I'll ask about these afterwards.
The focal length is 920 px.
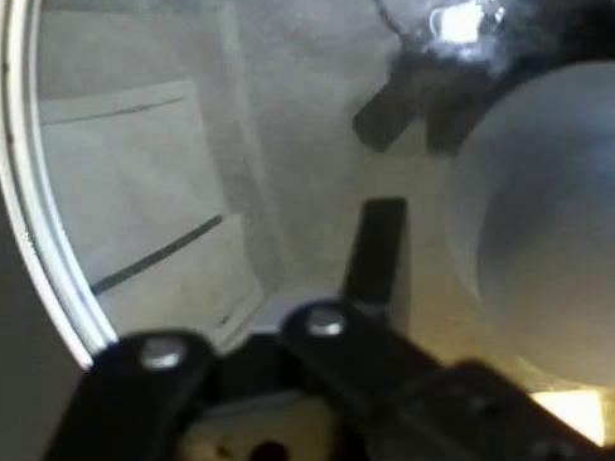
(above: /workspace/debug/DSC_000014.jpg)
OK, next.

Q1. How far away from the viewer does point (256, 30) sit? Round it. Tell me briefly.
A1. About 22 centimeters.

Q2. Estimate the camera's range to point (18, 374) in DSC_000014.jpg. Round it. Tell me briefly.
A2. 28 centimeters, roughly.

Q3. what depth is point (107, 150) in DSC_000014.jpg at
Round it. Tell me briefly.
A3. Depth: 24 centimeters.

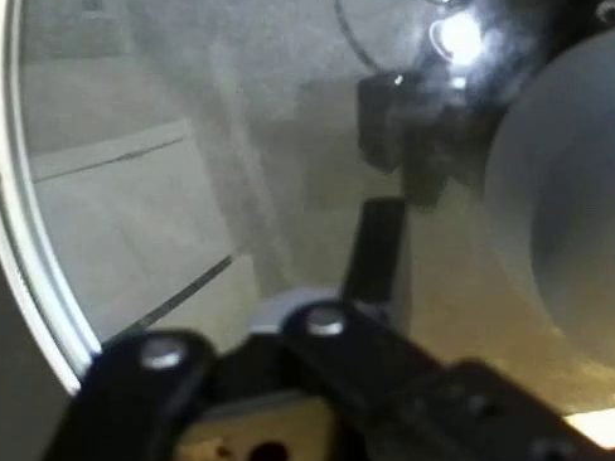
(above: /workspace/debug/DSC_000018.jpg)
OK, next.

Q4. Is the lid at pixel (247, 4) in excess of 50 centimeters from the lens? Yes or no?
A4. no

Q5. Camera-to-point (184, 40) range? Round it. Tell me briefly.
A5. That's 21 centimeters.

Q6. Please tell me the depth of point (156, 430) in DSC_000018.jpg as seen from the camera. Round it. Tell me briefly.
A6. 10 centimeters or so.

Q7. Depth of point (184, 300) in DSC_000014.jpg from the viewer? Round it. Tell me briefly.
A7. That's 25 centimeters.

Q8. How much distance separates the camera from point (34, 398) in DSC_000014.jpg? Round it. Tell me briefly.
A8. It's about 28 centimeters away.

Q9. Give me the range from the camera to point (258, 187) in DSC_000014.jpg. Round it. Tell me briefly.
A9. It's roughly 24 centimeters from the lens.

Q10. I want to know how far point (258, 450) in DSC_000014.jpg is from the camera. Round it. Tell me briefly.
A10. About 12 centimeters.

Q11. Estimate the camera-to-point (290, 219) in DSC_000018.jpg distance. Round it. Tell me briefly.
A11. Roughly 23 centimeters.

